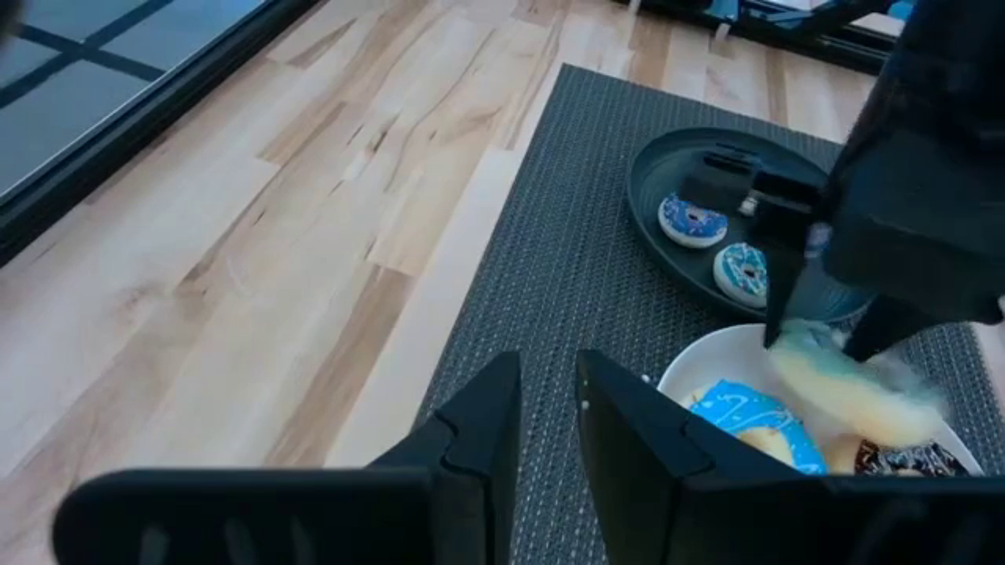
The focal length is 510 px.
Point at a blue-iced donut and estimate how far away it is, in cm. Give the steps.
Location: (693, 226)
Edge pixels: (658, 211), (723, 238)
Span in the image = sqrt((723 - 658)**2 + (238 - 211)**2) = 70 px
True span ~ 5.0 cm
Depth = focal length * true span / span in the image = 510 * 5.0 / 70 = 36.4 cm
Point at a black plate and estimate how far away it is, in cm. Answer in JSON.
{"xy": [825, 300], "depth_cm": 35.5}
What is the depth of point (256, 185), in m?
0.358
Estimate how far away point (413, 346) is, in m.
0.301
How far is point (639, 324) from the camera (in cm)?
33.5
